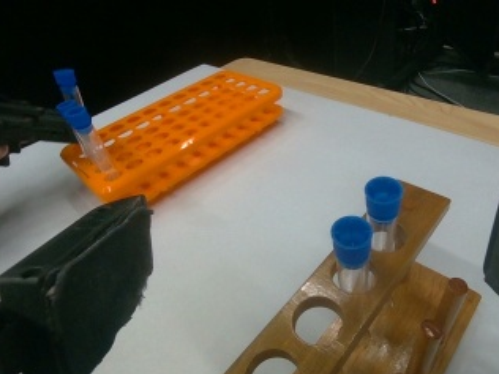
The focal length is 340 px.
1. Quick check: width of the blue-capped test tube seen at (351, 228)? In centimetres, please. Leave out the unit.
1.3
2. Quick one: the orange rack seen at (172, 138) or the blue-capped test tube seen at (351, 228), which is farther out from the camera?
orange rack
